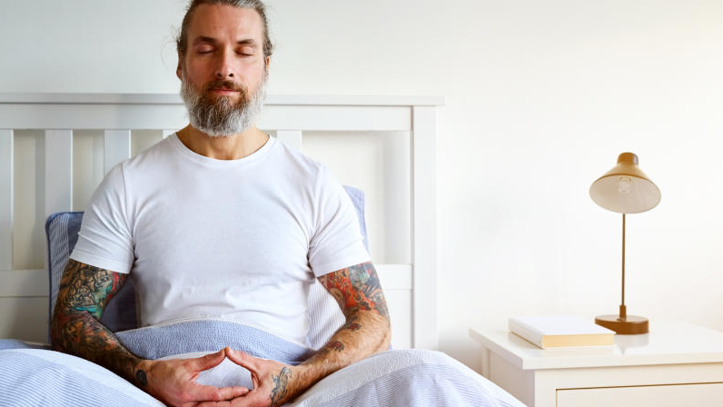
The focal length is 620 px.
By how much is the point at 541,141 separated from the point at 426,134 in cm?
34

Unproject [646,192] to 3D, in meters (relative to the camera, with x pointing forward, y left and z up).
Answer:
(1.44, -0.65, 0.03)

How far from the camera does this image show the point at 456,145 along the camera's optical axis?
1617 millimetres

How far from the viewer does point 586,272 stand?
1.67 meters

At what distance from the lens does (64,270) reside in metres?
1.16

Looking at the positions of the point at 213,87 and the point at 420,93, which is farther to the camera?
the point at 420,93

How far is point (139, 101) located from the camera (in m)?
1.44

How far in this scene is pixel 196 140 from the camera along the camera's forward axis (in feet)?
4.13

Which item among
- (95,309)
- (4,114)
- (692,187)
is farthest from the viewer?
(692,187)

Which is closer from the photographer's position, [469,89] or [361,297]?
[361,297]

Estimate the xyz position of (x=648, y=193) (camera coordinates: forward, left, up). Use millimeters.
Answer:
(1436, -657, 24)

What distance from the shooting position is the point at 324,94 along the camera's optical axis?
5.06 feet

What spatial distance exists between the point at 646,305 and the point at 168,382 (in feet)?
4.33

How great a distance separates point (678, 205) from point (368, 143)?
86 cm

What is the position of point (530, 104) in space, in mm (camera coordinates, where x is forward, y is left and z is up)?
(1642, -446, 259)

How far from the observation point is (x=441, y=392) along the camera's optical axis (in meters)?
0.73

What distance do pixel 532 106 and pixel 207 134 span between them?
872 millimetres

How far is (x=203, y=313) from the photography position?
43.9 inches

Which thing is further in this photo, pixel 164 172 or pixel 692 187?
pixel 692 187

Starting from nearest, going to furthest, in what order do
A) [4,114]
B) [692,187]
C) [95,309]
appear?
[95,309] → [4,114] → [692,187]

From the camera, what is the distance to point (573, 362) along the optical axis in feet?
4.07

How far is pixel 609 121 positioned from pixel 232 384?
4.08ft

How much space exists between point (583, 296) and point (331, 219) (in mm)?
820
